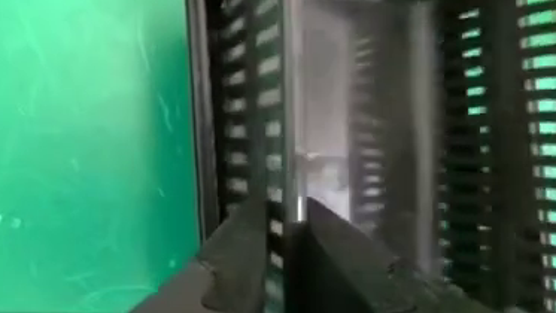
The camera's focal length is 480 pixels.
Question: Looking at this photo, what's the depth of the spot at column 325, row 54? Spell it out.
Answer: seventeen centimetres

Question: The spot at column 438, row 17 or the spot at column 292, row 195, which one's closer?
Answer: the spot at column 292, row 195

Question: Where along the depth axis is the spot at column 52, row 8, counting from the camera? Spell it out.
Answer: sixteen centimetres

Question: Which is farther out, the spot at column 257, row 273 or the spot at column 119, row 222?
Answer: the spot at column 119, row 222

